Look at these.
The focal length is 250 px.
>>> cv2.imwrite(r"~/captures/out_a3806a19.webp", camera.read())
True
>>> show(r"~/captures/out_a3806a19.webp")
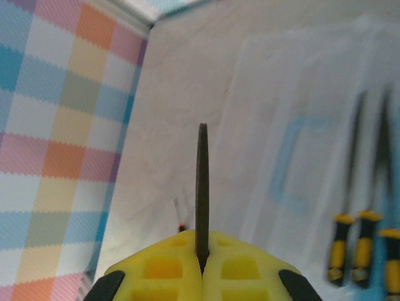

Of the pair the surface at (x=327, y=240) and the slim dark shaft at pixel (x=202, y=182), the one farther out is the surface at (x=327, y=240).
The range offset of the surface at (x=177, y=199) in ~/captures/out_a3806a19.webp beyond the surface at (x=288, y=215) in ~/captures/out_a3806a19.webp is 15.3 centimetres.
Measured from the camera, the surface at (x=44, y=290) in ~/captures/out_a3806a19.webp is 62.2 centimetres away.
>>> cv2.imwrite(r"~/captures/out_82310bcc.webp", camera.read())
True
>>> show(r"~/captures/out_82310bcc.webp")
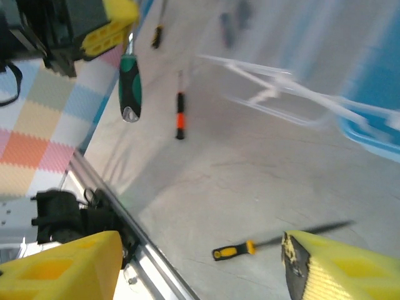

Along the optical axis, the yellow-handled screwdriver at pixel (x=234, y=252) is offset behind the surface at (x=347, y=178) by 4.9 centimetres.
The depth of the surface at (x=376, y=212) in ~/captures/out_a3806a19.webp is 20.2 centimetres.
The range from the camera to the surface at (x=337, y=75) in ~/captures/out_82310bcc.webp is 29.2 centimetres.
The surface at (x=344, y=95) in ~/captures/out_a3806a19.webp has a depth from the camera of 30.7 centimetres.
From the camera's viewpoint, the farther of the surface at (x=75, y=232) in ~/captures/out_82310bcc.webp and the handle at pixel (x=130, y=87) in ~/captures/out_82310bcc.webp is the surface at (x=75, y=232) in ~/captures/out_82310bcc.webp.
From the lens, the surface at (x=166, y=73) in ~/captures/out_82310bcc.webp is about 52.4 centimetres away.
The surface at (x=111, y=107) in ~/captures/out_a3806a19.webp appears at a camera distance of 68.2 centimetres.
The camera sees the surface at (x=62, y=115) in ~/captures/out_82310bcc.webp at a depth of 66.6 centimetres.
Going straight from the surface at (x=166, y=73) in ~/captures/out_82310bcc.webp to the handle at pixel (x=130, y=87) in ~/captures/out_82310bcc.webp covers 30.5 centimetres.
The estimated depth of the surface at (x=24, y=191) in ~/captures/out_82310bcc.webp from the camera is 67.9 centimetres.
